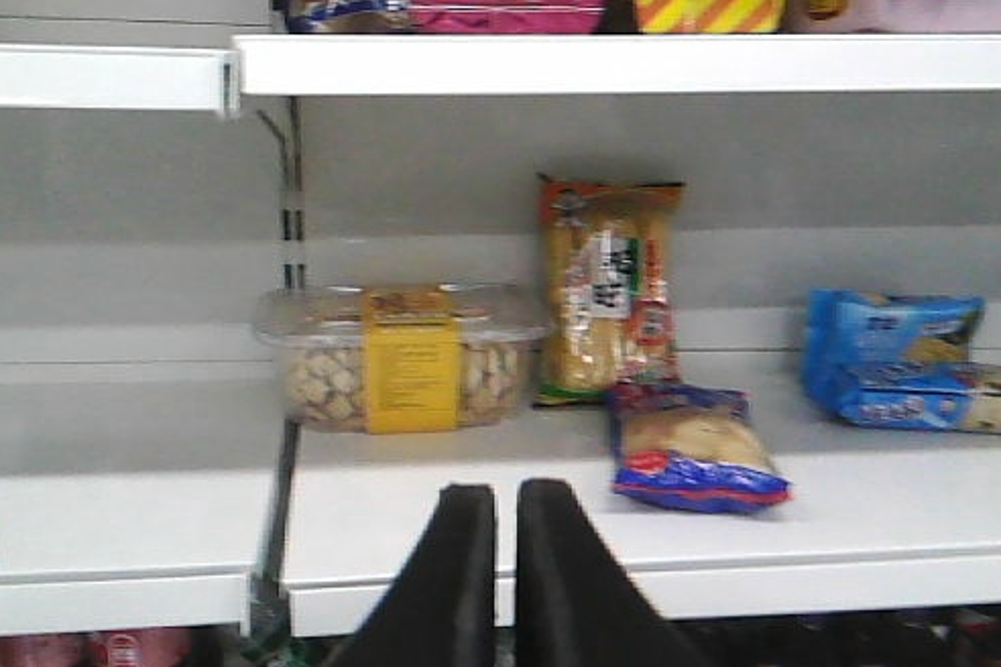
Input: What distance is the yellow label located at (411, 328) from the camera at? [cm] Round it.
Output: Around 77cm.
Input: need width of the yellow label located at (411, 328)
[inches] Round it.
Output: Around 3in.
